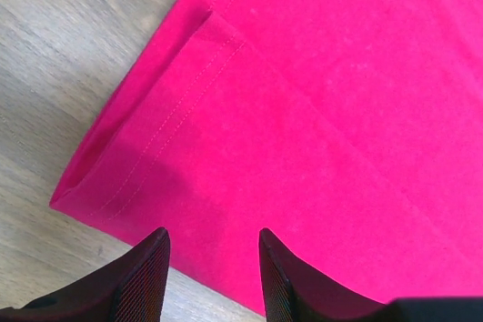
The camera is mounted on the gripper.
Operator: can u tell if the pink cloth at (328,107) is left or right of gripper
Robot: right
Operator: From the fingertips, how far forward (along the gripper axis) is the pink cloth? Use inches. Round it.
Robot: 4 inches
